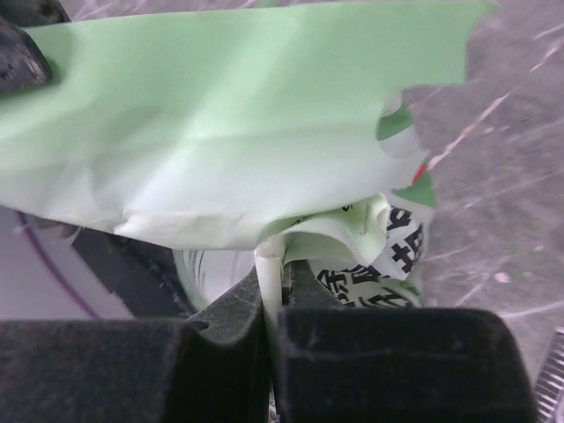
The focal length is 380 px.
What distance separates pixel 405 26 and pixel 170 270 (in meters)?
0.297

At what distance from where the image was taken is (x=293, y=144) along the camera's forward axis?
97 mm

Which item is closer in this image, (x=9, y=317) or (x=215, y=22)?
(x=215, y=22)

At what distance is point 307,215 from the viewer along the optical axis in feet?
0.368

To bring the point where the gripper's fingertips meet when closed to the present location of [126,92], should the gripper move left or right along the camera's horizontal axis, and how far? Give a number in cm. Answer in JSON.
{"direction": "left", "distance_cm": 4.0}

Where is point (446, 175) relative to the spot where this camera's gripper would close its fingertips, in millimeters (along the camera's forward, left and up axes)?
(103, -109, 42)

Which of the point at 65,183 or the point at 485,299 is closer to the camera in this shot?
the point at 65,183

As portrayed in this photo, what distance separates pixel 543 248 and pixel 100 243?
361 mm

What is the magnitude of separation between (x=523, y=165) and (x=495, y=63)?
6.7cm

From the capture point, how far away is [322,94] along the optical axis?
0.303 feet

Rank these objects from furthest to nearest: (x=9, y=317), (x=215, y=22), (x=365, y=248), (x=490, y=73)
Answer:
(x=9, y=317) → (x=490, y=73) → (x=365, y=248) → (x=215, y=22)

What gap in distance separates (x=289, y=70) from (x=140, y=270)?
0.303 m

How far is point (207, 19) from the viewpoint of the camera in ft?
0.292

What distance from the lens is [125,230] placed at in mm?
116

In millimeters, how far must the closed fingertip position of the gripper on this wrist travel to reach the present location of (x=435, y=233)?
149

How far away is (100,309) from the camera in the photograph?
37.5 cm

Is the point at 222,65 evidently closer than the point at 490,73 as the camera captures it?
Yes

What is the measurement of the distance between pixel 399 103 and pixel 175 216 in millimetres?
68

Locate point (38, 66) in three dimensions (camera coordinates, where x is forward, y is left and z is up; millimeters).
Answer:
(89, 56, 33)

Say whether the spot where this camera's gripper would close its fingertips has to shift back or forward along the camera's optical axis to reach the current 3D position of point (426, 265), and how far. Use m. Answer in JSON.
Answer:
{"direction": "forward", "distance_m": 0.113}

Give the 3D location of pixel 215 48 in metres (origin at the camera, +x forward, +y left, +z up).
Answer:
(0.091, 0.016, 0.038)

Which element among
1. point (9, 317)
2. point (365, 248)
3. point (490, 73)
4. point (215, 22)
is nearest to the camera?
point (215, 22)

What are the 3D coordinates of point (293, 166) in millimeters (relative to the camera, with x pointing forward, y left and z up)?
(101, -3, 12)

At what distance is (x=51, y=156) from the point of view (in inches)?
3.95

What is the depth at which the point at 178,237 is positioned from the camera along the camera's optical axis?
11.7cm

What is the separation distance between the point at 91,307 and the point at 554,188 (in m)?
0.401

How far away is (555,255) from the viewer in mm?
231
